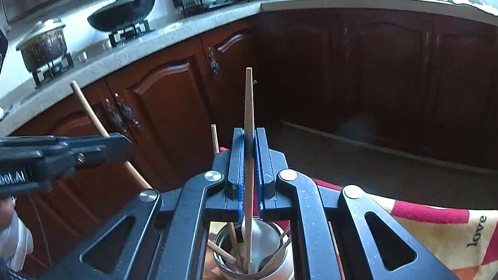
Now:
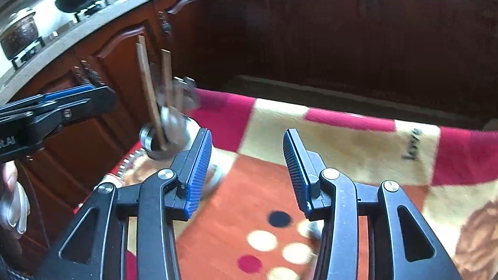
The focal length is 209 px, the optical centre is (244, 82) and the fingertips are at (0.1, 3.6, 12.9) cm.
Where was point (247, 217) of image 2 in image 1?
out of view
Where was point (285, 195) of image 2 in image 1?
out of view
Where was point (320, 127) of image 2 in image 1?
[407, 221]
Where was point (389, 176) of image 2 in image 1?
[453, 262]
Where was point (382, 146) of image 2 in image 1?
[453, 236]
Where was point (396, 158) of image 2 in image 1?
[463, 245]
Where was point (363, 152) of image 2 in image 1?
[438, 243]
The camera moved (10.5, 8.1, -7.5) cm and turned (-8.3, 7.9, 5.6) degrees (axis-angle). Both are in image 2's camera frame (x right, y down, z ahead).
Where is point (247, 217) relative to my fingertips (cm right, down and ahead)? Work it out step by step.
Match in image 1: out of view, so can't triangulate
Depth ≈ 26.2 cm
Right of the camera ≈ 0.5 cm
Down from the camera ≈ 20.1 cm
Offset = (right, down, depth) - fingertips = (0.5, 20.1, 26.2) - (0.1, 3.6, 12.9) = (0.4, 16.5, 13.3) cm
Between the fingers? no
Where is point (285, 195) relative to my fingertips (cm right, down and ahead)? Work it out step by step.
Match in image 1: out of view, so can't triangulate
Depth ≈ 27.8 cm
Right of the camera ≈ 6.2 cm
Down from the camera ≈ 17.2 cm
Offset = (right, down, depth) - fingertips = (6.2, 17.2, 27.8) - (0.1, 3.6, 12.9) = (6.1, 13.6, 14.9) cm
Between the fingers? no
